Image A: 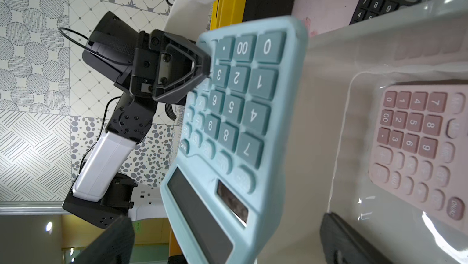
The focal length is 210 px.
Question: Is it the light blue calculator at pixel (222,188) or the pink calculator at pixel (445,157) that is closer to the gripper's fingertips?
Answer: The light blue calculator

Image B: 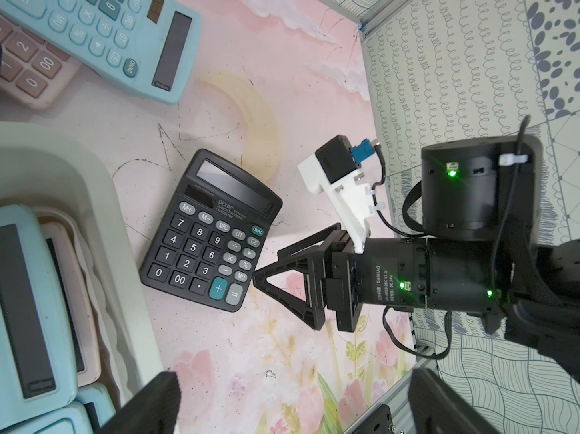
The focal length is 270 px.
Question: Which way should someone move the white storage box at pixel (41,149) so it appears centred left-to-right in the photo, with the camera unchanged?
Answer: Right

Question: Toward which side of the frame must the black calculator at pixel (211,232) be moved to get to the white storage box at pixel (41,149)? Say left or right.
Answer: Left

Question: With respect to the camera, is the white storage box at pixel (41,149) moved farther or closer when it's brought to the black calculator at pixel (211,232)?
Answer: Farther

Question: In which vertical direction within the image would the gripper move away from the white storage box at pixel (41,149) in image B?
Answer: Down

